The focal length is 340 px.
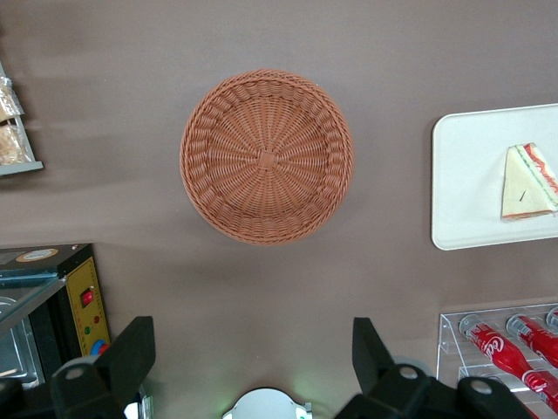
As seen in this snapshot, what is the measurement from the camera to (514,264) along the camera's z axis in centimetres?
70.8

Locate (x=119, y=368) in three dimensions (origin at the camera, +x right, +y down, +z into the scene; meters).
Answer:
(-0.056, 0.054, 0.117)

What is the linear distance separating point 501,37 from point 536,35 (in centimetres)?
6.2

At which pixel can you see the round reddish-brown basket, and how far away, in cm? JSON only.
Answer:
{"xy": [266, 155], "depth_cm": 60.8}

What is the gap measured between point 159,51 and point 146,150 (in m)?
0.170

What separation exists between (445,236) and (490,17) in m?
0.403

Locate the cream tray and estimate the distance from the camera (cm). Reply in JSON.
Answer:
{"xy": [466, 183], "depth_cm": 65.7}

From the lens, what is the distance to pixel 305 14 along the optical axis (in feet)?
1.873

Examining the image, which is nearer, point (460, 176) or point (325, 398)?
point (460, 176)

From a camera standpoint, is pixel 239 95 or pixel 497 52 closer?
pixel 239 95

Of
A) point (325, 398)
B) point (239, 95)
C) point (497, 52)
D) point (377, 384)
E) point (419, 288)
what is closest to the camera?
point (377, 384)

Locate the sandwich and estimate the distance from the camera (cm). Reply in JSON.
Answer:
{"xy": [528, 182], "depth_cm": 61.4}

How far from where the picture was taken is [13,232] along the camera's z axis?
63.0 centimetres

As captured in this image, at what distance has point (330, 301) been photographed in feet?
2.311

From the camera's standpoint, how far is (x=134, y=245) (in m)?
0.651

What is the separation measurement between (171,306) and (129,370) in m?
0.601

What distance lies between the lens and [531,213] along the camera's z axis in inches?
24.97

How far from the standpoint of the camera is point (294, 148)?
609 millimetres

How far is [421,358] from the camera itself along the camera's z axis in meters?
0.751

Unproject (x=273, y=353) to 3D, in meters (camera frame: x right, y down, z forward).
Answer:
(-0.017, 0.301, 0.727)
